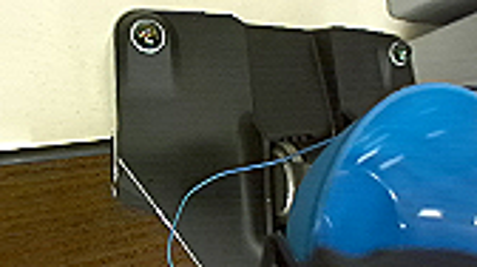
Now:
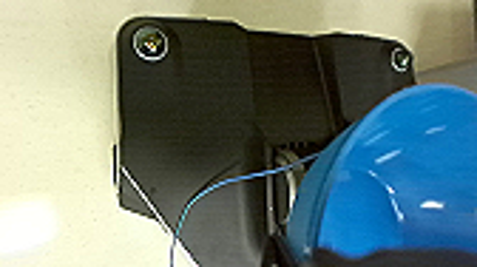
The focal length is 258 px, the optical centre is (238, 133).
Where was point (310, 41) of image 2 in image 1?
[308, 35]
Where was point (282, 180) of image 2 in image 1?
[279, 171]
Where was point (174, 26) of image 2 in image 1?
[171, 19]
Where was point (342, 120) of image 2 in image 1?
[341, 115]
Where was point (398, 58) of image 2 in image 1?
[397, 52]
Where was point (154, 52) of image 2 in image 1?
[151, 44]
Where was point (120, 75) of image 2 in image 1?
[118, 66]
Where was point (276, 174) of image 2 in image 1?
[274, 166]
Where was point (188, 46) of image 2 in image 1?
[186, 38]
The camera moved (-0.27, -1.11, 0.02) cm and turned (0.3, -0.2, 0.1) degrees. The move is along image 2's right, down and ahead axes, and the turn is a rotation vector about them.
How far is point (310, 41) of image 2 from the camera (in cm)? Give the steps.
In image 1: (308, 35)
Lens distortion: small
Corrected for the turn = (308, 35) rotated by (-0.3, 0.2, -0.1) degrees = (309, 36)
Shift in y = 36 - 41 = -5 px, too small to triangulate
Estimated depth ≈ 57.5 cm
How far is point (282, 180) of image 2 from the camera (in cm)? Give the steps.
In image 1: (279, 171)
Lens distortion: small
Corrected for the turn = (279, 171) rotated by (-0.3, 0.2, -0.1) degrees = (280, 172)
Shift in y = 172 - 180 = -8 px, too small to triangulate
Estimated depth ≈ 37.6 cm
